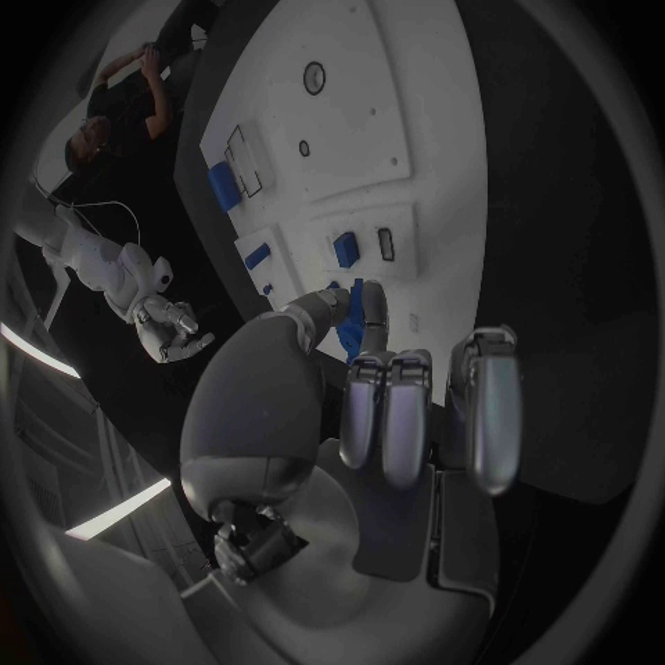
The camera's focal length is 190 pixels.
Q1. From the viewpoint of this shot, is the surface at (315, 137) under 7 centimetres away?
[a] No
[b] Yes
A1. [a]

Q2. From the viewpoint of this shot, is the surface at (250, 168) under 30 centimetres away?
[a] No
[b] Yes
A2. [b]

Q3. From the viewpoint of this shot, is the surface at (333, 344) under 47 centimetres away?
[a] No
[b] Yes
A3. [b]

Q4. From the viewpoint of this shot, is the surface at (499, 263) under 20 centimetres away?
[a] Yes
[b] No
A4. [a]

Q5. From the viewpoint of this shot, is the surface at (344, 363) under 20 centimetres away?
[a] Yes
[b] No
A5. [b]

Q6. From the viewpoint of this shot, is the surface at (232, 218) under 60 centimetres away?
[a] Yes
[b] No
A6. [a]

